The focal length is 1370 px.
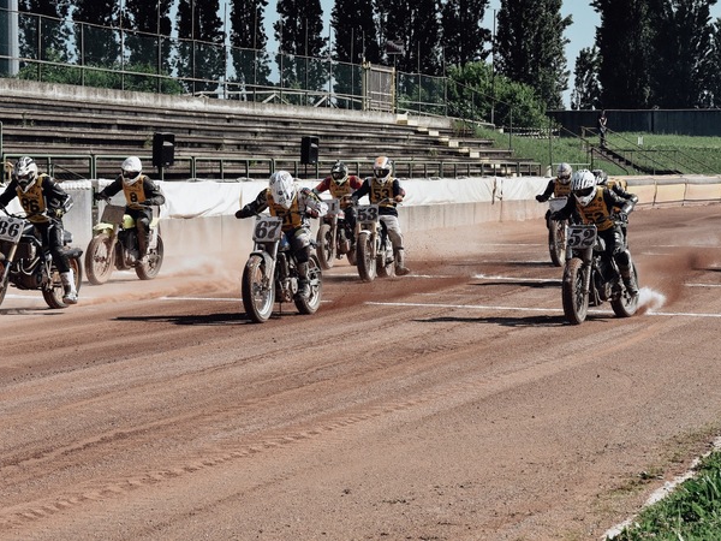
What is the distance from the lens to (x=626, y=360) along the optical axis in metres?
13.0

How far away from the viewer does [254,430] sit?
31.5 feet

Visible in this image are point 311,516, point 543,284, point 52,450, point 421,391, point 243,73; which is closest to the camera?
point 311,516

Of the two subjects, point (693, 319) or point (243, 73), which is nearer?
point (693, 319)

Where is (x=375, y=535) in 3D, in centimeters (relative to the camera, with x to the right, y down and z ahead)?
(8, 137, 705)

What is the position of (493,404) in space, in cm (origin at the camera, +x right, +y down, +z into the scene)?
(104, 105, 1070)

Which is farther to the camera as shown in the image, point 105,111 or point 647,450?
point 105,111

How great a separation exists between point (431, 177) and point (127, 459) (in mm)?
34309

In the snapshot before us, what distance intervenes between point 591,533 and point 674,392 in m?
4.47

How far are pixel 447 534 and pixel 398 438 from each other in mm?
2398

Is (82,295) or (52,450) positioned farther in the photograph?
(82,295)

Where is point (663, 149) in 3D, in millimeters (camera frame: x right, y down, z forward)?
(16261, -6475, 72746)

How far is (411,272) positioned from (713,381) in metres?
11.4

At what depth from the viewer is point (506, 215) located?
1650 inches

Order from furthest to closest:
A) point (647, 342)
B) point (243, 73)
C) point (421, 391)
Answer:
point (243, 73), point (647, 342), point (421, 391)

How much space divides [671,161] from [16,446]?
65799 millimetres

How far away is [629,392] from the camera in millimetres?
11276

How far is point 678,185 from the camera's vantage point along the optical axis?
52.9 m

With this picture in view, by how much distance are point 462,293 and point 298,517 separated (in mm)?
12262

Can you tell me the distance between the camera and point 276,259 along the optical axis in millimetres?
16082

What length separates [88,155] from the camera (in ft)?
93.9

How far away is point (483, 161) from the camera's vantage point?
162ft

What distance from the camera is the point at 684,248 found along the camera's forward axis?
29.2m
